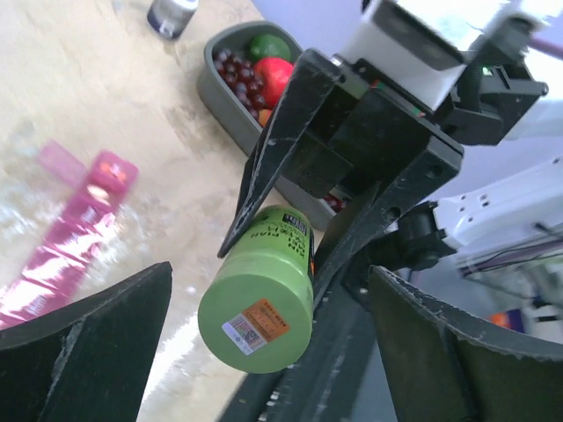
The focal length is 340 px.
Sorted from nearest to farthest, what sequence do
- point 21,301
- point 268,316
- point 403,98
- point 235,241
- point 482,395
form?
point 482,395 → point 268,316 → point 403,98 → point 235,241 → point 21,301

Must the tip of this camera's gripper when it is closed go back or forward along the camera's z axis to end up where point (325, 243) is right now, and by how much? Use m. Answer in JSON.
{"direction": "forward", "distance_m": 0.067}

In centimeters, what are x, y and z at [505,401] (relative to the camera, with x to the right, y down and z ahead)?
(3.6, 3.1, 5.6)

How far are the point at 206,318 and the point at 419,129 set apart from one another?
0.138 metres

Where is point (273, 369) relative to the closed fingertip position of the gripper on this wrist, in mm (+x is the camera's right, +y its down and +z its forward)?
(2, 44, 1)

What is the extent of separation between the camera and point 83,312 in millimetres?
88

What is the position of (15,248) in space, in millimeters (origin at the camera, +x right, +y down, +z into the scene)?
(-224, 29, 280)

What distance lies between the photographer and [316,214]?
506 mm

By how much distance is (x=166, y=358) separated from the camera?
32.3 cm

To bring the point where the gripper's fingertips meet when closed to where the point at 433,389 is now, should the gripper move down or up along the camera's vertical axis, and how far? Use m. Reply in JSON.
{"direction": "down", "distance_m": 0.018}

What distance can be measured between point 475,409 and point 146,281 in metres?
0.101

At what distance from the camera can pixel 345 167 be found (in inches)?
8.44

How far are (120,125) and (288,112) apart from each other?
0.289m

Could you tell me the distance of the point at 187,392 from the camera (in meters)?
0.323

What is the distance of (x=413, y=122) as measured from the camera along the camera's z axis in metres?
0.174

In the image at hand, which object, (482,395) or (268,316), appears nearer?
(482,395)

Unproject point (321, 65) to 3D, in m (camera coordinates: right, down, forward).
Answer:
(0.016, -0.070, 0.160)

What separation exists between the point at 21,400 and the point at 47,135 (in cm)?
34.4

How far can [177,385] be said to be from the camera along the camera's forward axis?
0.320 m

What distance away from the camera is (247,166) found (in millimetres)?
233

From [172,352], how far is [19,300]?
0.137 meters

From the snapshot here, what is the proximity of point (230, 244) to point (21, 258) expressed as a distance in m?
0.204

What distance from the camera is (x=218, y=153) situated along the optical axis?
47.0 cm

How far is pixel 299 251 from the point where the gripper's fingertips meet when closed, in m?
0.030

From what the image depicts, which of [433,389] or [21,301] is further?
[21,301]

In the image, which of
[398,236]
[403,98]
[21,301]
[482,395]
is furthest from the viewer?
[398,236]

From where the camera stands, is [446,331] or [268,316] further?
[268,316]
